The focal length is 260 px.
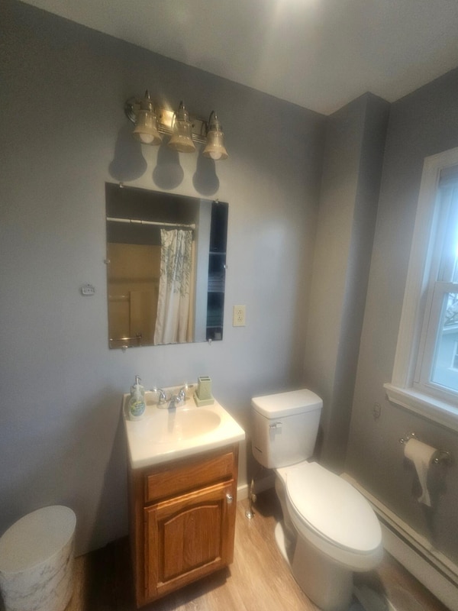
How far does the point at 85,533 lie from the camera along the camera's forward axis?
1279 millimetres

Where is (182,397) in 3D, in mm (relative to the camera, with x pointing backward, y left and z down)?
(-1318, 238, 473)

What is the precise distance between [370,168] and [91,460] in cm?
212

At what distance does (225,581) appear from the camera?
1.21 metres

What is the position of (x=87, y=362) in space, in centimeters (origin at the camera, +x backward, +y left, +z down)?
(-119, 66, 27)

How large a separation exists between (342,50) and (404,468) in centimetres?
203

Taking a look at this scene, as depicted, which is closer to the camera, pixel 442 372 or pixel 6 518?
pixel 6 518

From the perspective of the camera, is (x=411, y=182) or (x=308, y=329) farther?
(x=308, y=329)

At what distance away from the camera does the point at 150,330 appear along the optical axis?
1319 millimetres

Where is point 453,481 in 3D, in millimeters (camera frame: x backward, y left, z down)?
(-1183, -1029, 808)

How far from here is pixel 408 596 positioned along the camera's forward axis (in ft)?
3.94

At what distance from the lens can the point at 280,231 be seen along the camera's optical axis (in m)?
1.59

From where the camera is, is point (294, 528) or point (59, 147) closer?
point (59, 147)

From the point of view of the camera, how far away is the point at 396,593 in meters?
1.21

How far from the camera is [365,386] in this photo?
5.26ft

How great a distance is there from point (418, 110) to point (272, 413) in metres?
1.72

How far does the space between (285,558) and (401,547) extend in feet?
2.03

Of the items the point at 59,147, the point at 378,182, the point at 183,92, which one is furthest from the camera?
the point at 378,182

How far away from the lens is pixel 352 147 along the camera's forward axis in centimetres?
149

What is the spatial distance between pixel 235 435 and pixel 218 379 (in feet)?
1.47

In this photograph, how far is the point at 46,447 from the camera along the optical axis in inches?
45.3

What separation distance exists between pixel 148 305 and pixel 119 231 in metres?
0.37

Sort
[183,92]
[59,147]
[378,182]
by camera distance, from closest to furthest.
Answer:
[59,147], [183,92], [378,182]
